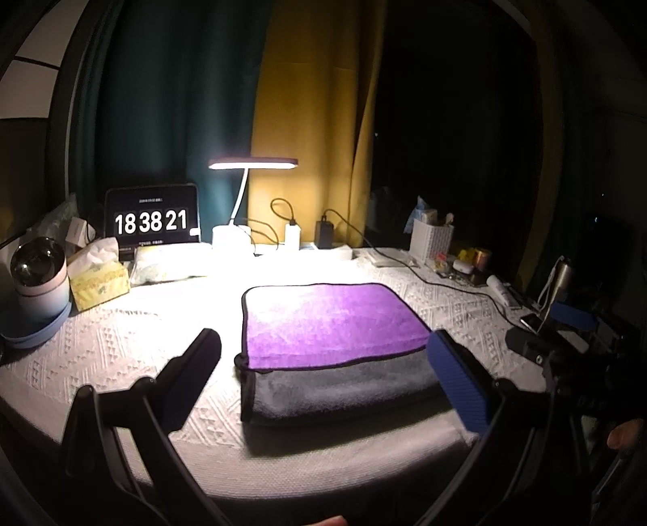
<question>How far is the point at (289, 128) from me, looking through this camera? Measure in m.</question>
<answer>About 0.532 meters from the camera.</answer>
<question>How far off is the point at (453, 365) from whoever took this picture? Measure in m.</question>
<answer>The camera is 0.080 meters from the point at (453, 365).</answer>
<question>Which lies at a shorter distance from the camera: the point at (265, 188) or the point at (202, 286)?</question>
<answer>The point at (202, 286) is the nearer one.</answer>
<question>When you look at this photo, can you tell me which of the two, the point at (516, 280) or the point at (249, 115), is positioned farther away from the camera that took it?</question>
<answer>The point at (516, 280) is further.</answer>
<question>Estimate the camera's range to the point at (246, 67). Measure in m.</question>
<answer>About 0.457 meters from the camera.</answer>
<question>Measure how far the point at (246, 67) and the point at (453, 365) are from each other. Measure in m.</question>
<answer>Roughly 0.687 meters.</answer>
